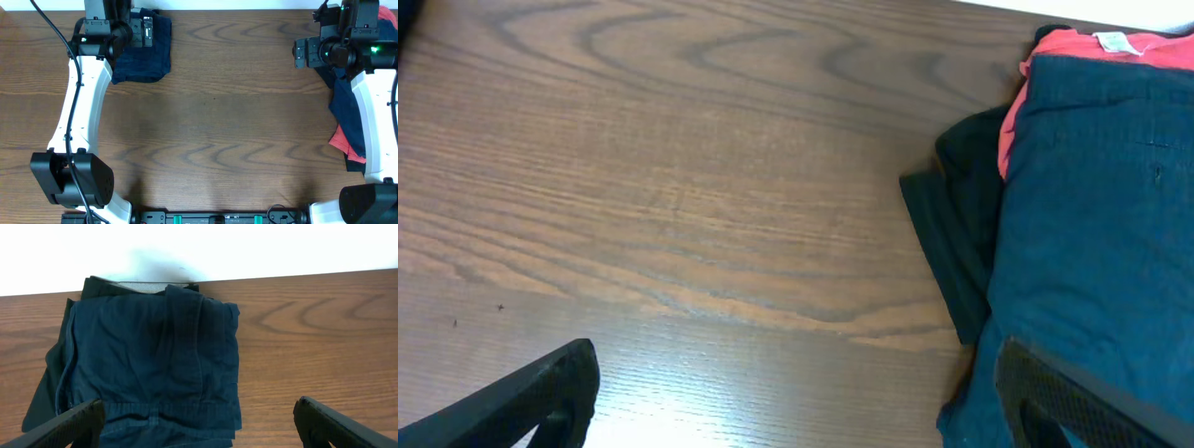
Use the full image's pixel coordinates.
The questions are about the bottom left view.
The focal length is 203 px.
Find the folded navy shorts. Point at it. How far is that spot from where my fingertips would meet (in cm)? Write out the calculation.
Where the fingertips would meet: pixel (198, 407), depth ~ 9.5 cm
Folded navy shorts: pixel (155, 361), depth ~ 28.4 cm
Forward = object depth - fingertip depth = 28.4 - 9.5 = 18.9 cm
Right of the fingertips ~ -6.2 cm
Down from the fingertips ~ 0.1 cm
Distance = sqrt(forward**2 + right**2 + down**2) = sqrt(18.9**2 + (-6.2)**2 + 0.1**2) = 19.9 cm
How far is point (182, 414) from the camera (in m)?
0.258
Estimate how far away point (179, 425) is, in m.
0.258
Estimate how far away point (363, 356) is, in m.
0.380
